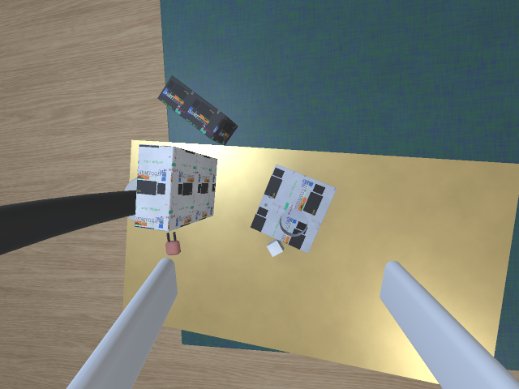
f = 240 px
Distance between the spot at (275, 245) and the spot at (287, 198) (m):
0.083
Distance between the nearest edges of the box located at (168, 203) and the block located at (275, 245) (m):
0.109
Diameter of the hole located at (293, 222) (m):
0.042
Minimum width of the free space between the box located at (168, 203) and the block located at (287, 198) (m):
0.077
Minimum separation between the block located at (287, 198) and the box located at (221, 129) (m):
0.097
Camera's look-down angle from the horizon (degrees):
79
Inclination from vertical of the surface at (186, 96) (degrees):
90
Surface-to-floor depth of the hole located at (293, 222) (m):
0.022
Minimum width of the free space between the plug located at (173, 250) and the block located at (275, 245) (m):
0.161
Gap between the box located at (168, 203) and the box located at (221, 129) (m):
0.026
